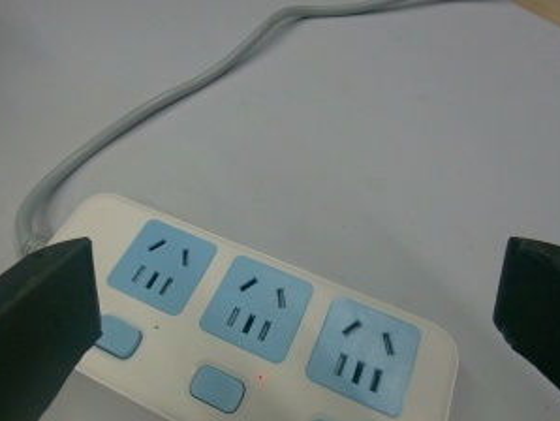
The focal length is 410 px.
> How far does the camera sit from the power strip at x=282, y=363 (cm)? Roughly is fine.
14 cm
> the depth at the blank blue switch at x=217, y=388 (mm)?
138 mm
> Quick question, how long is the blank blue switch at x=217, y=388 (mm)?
18 mm
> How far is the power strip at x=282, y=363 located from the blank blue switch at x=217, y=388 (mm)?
24 mm
